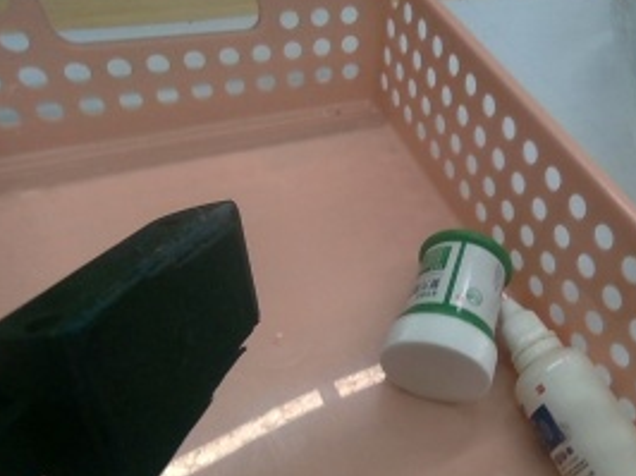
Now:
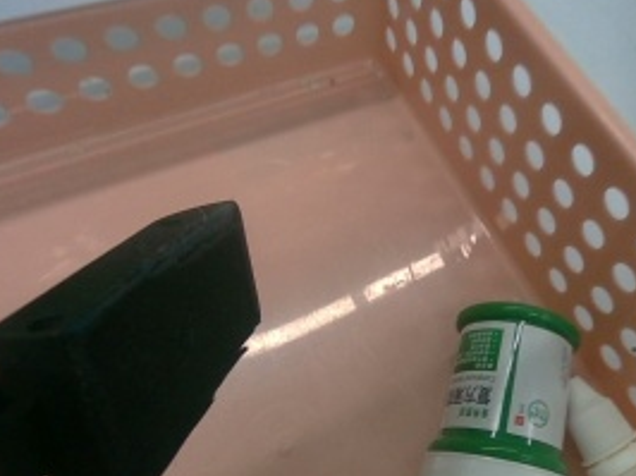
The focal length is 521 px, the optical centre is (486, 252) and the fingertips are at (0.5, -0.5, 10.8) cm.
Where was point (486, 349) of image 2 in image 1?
[439, 258]
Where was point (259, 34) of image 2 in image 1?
[285, 72]
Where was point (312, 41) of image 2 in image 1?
[324, 81]
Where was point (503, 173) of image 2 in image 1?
[460, 160]
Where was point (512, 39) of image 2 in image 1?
[466, 58]
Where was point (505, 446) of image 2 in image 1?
[447, 310]
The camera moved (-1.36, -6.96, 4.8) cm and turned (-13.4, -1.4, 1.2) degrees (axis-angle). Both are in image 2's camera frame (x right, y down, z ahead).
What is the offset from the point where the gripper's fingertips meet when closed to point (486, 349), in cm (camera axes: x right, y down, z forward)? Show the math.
Same point in image 1: (439, 258)
Lens distortion: small
Corrected for the turn = (439, 258) rotated by (13.4, 1.4, -1.2) degrees = (450, 135)
Parallax in y = 135 - 349 = -214 px
Pixels from centre = 135 - 252 = -117 px
Depth = (focal length * move down - pixels from centre * move ahead) / parallax = (521 * (-6.96) - (-117) * 4.8) / (-214) = (-3626.16 - (-561.6)) / (-214) = -3064.56 / (-214) = 14.3 cm
Right of the camera = (x - centre x) * depth / focal length = (486 - 486) * 14.3 / 521 = 0.0 cm
Down from the camera = (y - centre y) * depth / focal length = (349 - 252) * 14.3 / 521 = 2.7 cm
From the fingertips = (right, down, depth) - fingertips = (0.0, 2.7, 14.3) - (0.5, -0.5, 10.8) = (-0.5, 3.2, 3.5) cm
Between the fingers? no
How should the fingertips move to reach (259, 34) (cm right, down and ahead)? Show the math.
Same point in image 1: (285, 72)
Lens distortion: small
Corrected for the turn = (285, 72) rotated by (13.4, 1.4, -1.2) degrees = (271, -72)
Parallax in y = -72 - 34 = -106 px
Pixels from centre = -72 - 252 = -324 px
Depth = (focal length * move down - pixels from centre * move ahead) / parallax = (521 * (-6.96) - (-324) * 4.8) / (-106) = (-3626.16 - (-1555.2)) / (-106) = -2070.96 / (-106) = 19.5 cm
Right of the camera = (x - centre x) * depth / focal length = (259 - 486) * 19.5 / 521 = -8.5 cm
Down from the camera = (y - centre y) * depth / focal length = (34 - 252) * 19.5 / 521 = -8.2 cm
From the fingertips = (right, down, depth) - fingertips = (-8.5, -8.2, 19.5) - (0.5, -0.5, 10.8) = (-9.0, -7.7, 8.7) cm
Between the fingers? no
